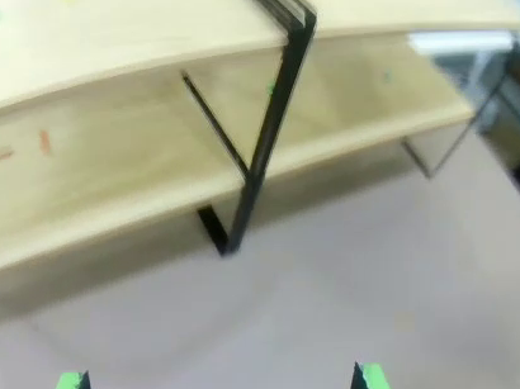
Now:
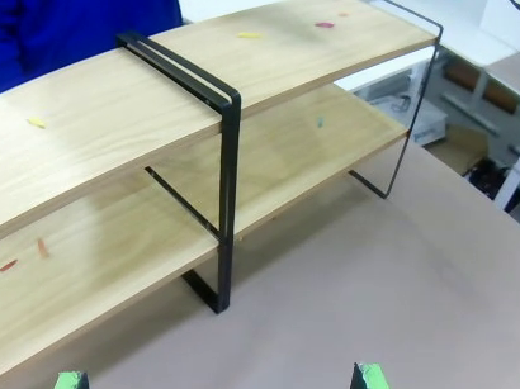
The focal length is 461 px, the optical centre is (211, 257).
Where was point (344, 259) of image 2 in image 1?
[373, 230]
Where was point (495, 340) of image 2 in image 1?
[504, 361]
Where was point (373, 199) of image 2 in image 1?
[416, 175]
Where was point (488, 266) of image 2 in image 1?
[517, 281]
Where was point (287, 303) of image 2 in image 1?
[302, 263]
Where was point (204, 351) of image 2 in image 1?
[201, 294]
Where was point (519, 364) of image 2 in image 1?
out of view
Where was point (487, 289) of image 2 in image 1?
[510, 304]
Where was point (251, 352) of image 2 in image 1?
[251, 308]
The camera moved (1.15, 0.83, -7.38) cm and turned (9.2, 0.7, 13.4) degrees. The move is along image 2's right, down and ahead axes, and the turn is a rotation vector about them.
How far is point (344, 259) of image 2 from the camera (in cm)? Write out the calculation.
Same point in image 1: (373, 230)
Lens distortion: too large to triangulate
Depth by eye ≈ 74.5 cm
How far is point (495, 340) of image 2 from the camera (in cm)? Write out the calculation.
Same point in image 1: (504, 361)
Lens distortion: too large to triangulate
Depth by eye ≈ 64.7 cm
